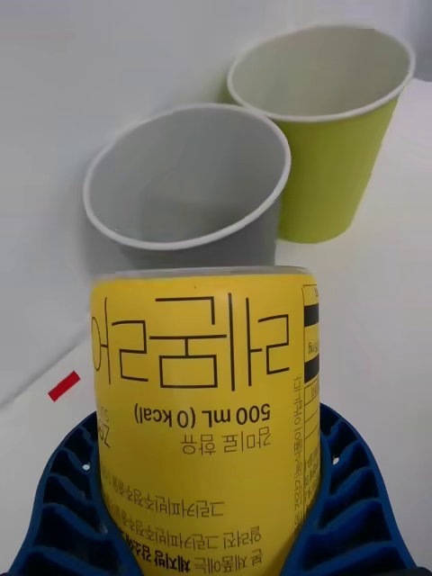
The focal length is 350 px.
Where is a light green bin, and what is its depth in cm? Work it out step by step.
Location: (332, 188)
Endpoints: (229, 92), (377, 154)
Span in the image = sqrt((377 - 229)^2 + (154 - 92)^2) = 160 px
True span: about 18.5 cm
Depth = focal length * true span / span in the image = 350 * 18.5 / 160 = 40.5 cm
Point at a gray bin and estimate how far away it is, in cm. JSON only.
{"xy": [193, 221], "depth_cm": 52.9}
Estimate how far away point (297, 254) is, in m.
0.547
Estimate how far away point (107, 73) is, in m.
0.350
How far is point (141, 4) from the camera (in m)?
0.338
